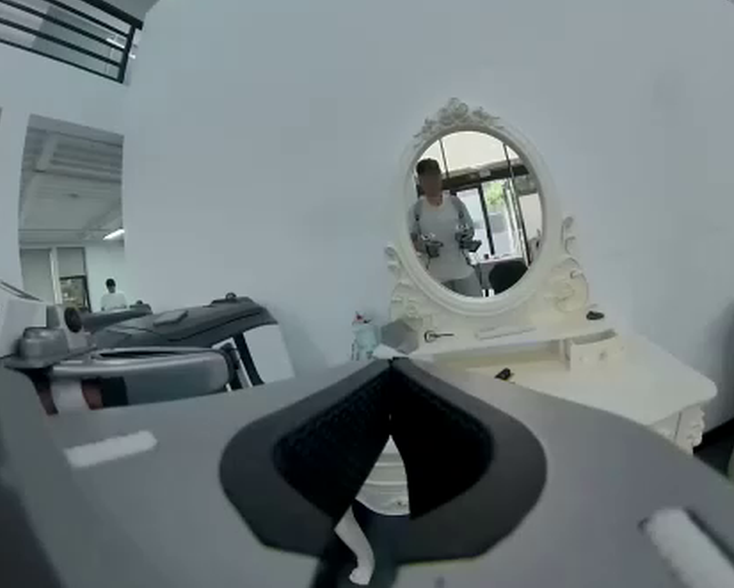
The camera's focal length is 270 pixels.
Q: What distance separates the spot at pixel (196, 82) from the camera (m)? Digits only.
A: 1.097
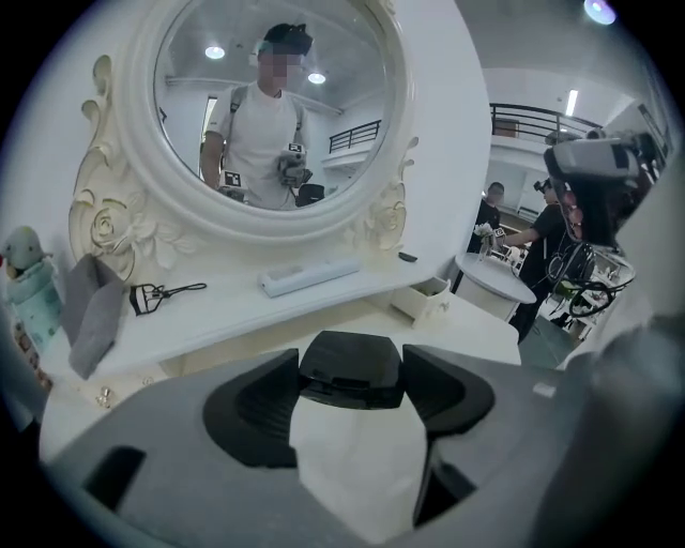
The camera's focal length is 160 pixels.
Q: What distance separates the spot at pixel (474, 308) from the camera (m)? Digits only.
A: 0.423
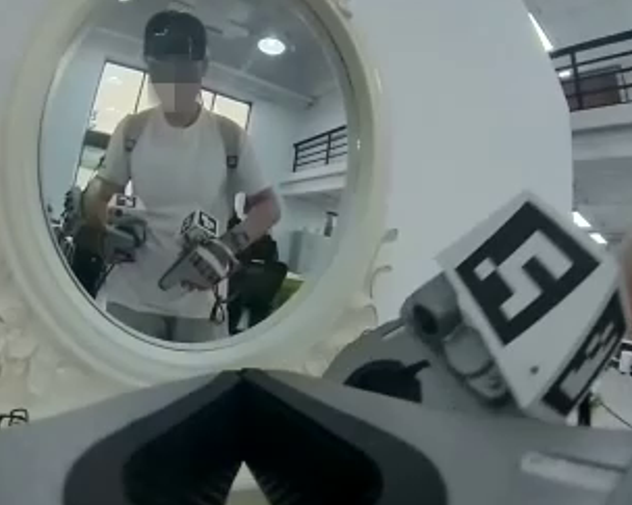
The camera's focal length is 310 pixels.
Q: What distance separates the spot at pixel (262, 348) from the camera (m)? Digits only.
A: 0.429
